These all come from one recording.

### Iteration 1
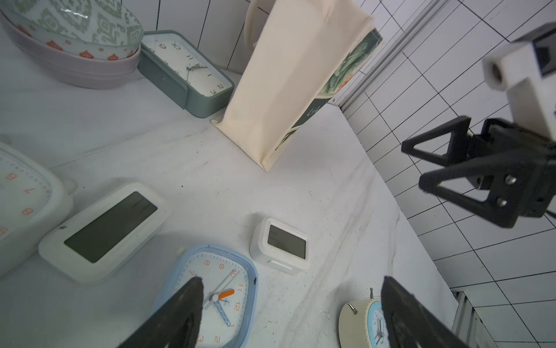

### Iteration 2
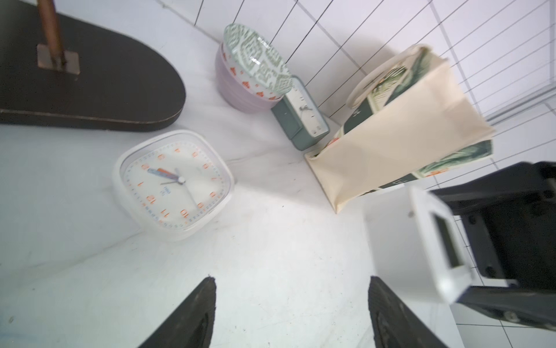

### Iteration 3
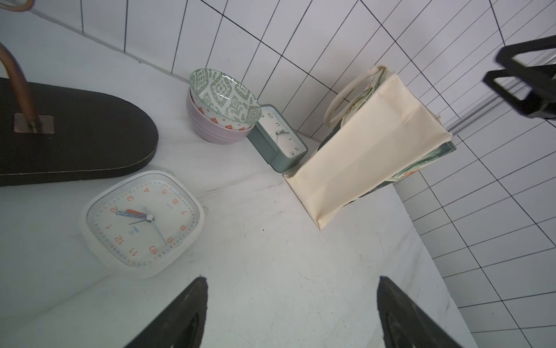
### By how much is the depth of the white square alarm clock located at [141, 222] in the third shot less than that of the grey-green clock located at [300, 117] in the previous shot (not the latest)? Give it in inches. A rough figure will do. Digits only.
7

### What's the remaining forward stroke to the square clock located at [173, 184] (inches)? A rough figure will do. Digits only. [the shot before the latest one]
4

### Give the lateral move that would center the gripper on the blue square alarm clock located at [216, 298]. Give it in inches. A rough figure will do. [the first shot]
left: 3

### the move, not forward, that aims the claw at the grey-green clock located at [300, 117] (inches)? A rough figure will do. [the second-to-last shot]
right: 1, then up: 0

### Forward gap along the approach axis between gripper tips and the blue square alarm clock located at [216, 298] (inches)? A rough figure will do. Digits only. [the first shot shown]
2

